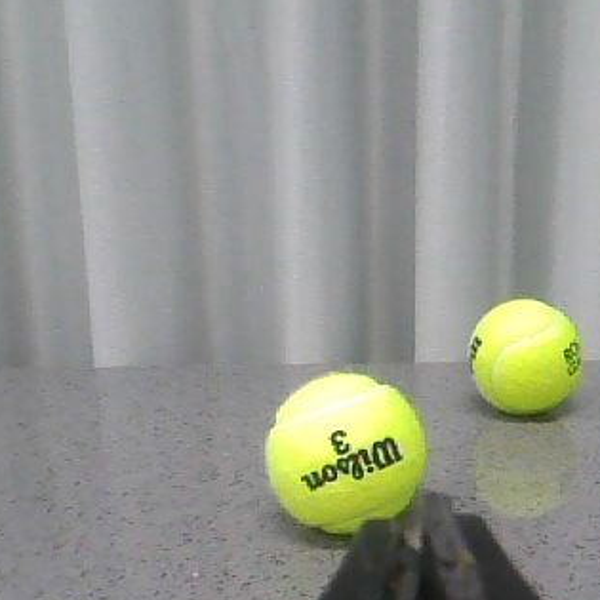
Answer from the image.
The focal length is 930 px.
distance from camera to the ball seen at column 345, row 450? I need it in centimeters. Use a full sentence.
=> Looking through the camera, the ball seen at column 345, row 450 is about 37 centimeters away.
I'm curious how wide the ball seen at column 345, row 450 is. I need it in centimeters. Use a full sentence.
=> To grasp the ball seen at column 345, row 450, the gripper must open about 7 centimeters.
